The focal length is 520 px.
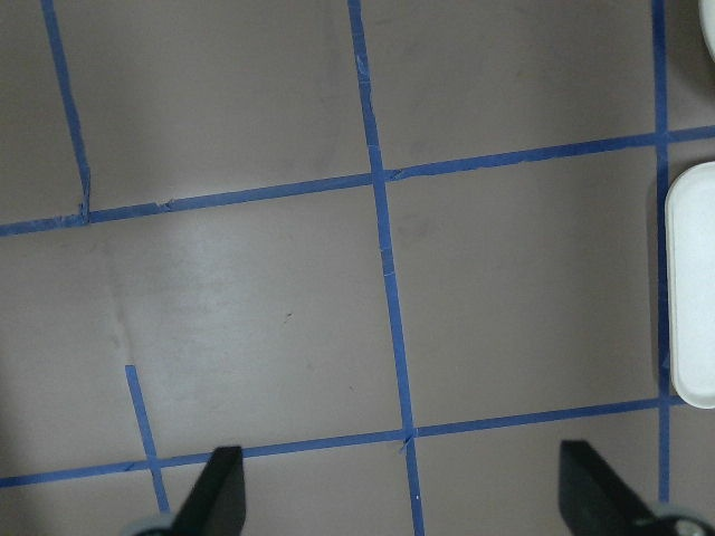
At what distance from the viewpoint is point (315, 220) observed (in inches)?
17.64

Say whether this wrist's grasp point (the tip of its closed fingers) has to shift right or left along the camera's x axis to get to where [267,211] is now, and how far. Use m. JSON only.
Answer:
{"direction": "left", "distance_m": 0.091}

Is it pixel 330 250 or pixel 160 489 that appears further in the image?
pixel 160 489

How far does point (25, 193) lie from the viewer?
1.454ft

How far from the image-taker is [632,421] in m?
0.486

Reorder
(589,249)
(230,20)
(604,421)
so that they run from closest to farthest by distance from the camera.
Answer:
(230,20), (589,249), (604,421)

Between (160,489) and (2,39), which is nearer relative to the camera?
(2,39)

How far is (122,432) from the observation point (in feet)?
1.611

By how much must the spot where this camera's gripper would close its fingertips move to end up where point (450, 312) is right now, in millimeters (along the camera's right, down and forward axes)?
(70, -18, 305)

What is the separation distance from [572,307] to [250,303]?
28.7 centimetres

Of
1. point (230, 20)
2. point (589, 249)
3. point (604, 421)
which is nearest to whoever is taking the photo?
point (230, 20)

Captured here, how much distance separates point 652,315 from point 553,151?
175mm

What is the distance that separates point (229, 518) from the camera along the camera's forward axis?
0.130 meters

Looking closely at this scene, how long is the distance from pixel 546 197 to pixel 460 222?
0.075 meters

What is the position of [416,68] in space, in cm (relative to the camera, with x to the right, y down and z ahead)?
(4.6, -16.2, 42.1)

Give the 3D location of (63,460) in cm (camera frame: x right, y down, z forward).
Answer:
(-28.6, 18.6, 49.8)

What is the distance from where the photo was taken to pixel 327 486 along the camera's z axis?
50.2 cm

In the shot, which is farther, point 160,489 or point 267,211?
point 160,489

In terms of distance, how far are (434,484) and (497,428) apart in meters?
0.083

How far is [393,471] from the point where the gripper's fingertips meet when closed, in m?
0.366

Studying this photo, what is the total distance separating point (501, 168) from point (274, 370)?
0.882 feet

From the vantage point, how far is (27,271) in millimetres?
457

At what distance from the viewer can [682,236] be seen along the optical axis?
44.7 cm

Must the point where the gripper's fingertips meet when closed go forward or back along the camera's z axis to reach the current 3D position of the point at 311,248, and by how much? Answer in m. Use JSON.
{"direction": "forward", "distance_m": 0.293}

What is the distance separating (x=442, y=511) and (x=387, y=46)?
0.431 metres

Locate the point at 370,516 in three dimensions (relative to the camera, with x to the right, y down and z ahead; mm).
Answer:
(10, 244, 509)

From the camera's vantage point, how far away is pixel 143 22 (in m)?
0.415
